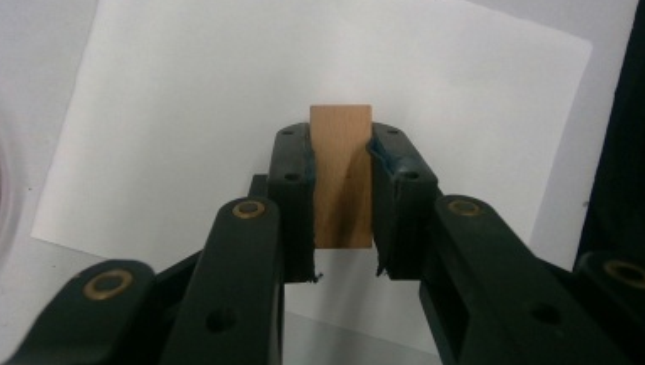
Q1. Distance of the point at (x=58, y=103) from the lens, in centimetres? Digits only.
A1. 11.2

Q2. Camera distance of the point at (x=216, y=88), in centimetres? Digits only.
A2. 11.2

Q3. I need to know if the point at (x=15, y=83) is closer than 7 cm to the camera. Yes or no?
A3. No.

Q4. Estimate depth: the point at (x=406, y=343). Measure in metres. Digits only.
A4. 0.114

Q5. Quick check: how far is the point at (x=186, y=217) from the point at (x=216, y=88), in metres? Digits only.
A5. 0.041

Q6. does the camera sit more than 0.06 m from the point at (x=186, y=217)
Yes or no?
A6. Yes.

